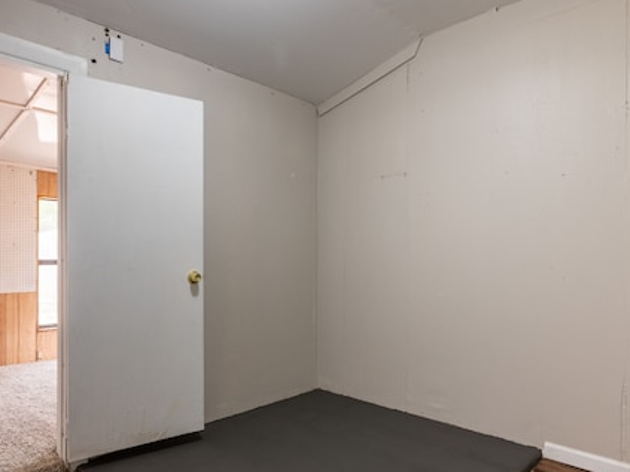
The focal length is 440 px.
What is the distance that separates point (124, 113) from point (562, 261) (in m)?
2.55

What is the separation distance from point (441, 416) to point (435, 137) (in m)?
1.89

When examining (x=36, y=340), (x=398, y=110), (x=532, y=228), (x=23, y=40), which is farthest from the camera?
(x=36, y=340)

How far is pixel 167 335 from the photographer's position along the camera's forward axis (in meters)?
2.46

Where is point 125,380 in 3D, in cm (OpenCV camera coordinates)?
(-103, 79, 228)

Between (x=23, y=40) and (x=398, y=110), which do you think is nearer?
(x=23, y=40)

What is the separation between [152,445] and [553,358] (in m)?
2.36

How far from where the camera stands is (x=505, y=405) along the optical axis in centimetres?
269

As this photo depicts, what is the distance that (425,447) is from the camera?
2.55 meters

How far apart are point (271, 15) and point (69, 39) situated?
1147 mm

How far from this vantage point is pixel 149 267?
241 cm

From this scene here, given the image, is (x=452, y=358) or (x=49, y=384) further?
(x=49, y=384)

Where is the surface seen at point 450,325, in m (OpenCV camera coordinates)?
(0.89, 0.60, 2.93)

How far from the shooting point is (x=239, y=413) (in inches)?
121

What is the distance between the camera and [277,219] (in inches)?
135

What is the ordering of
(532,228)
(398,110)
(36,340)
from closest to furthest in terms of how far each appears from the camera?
(532,228), (398,110), (36,340)

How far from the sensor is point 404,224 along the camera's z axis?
10.5 ft

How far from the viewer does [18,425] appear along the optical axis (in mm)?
2612

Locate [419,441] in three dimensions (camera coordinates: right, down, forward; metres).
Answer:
(0.63, 1.25, 2.63)

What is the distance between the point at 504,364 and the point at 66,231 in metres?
2.61

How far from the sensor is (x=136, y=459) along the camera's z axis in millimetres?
2277

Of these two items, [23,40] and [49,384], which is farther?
[49,384]

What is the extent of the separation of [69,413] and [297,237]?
2.06m
